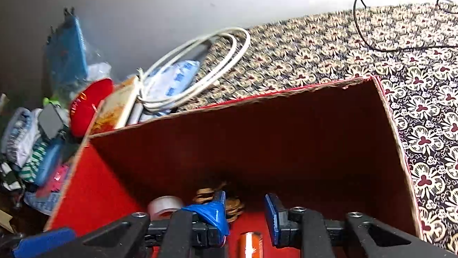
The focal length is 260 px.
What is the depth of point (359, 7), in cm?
44.6
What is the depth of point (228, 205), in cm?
24.3
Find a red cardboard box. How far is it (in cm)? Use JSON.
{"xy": [318, 129], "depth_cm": 19.3}
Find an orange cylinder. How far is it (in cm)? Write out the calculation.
Location: (250, 250)
Edges: (238, 250), (263, 250)
Apparent size = 263 − 238 = 25 px
Actual size ≈ 2.2 cm
Depth = focal length × actual size / apparent size = 260 × 2.2 / 25 = 22.9 cm
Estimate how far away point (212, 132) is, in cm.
21.3
